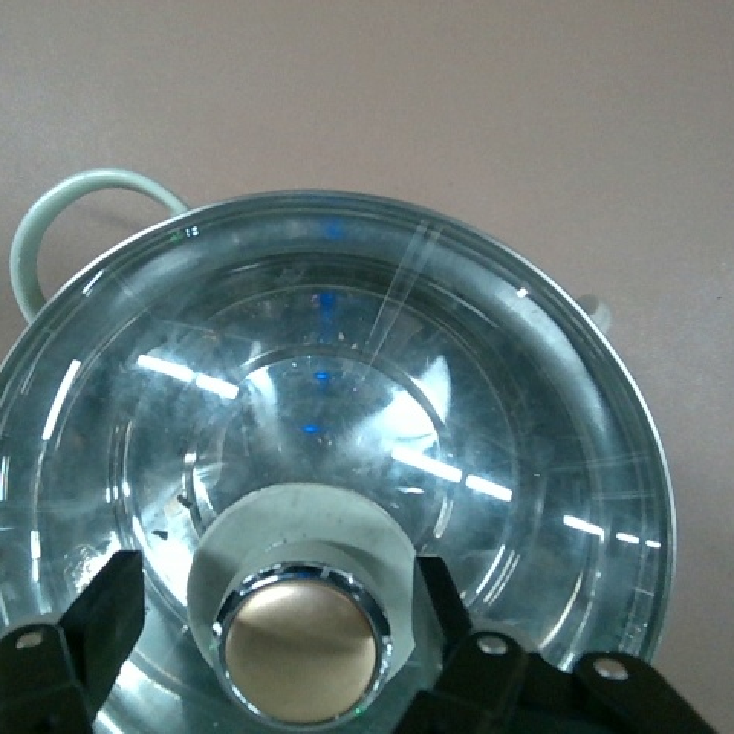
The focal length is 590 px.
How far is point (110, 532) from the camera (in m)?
0.246
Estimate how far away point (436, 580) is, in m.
0.140
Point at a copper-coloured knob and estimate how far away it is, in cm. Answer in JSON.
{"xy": [298, 650], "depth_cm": 14.1}
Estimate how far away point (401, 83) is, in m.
0.314
